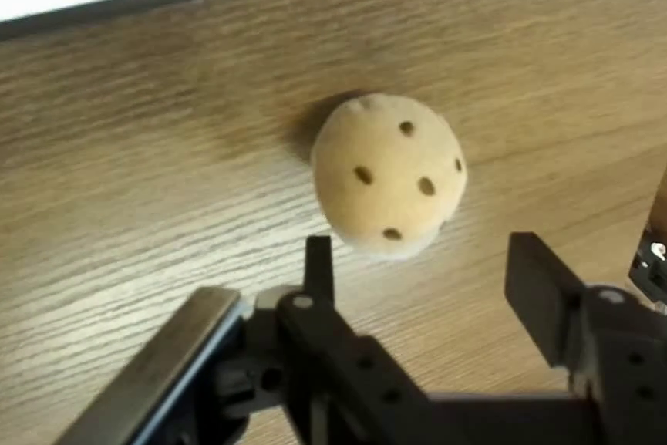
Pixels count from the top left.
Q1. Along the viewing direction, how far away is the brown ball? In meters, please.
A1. 0.151 m

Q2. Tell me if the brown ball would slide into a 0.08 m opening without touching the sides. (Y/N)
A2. Y

